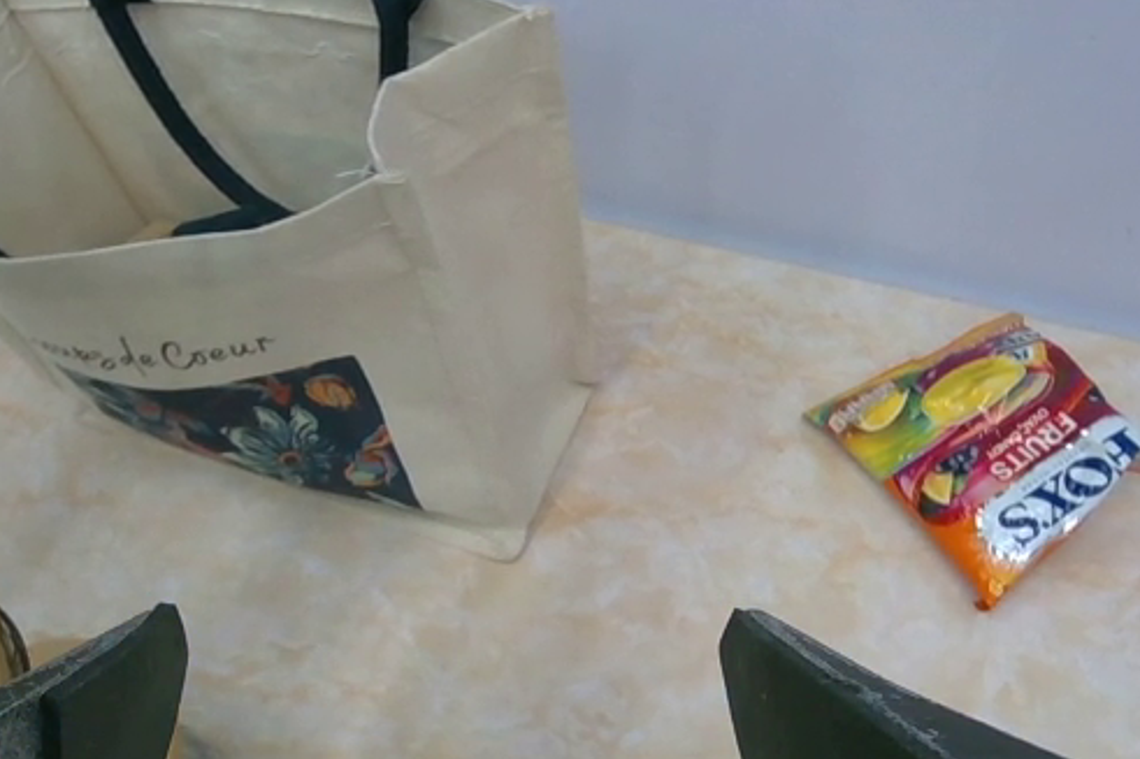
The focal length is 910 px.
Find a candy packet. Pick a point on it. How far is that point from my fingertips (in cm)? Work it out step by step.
Where the fingertips would meet: pixel (452, 630), depth: about 14.9 cm
Candy packet: pixel (990, 435), depth: about 47.3 cm
Forward = object depth - fingertip depth = 47.3 - 14.9 = 32.4 cm
Right of the fingertips: about 27.3 cm
Down from the fingertips: about -5.8 cm
Total distance = sqrt(forward^2 + right^2 + down^2) = sqrt(32.4^2 + 27.3^2 + (-5.8)^2) = 42.8 cm
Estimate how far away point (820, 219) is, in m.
0.614
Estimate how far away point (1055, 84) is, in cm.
48.1
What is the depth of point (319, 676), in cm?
49.9
